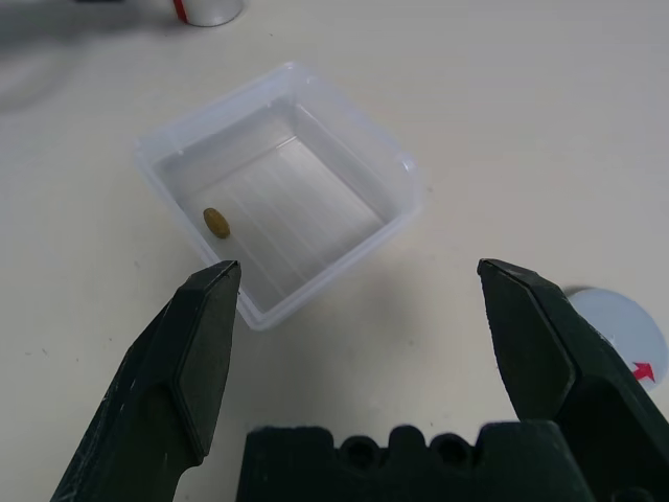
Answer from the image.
Tell me the distance between the camera and the box located at 299,208. -> about 243mm
i need the depth for the pill located at 217,222 -> about 227mm
Order the spot at 83,72 and the spot at 656,183 by distance to the camera: which is closest? -> the spot at 656,183
hey which is further back, the spot at 415,66 or the spot at 323,395 -> the spot at 415,66
Find out if the spot at 271,249 is farther than 340mm from the camera
Write 1 for yes and 0 for no. -> 0
Is the spot at 230,272 more than 80mm from where the picture was taken? Write 1 for yes and 0 for no. -> 1
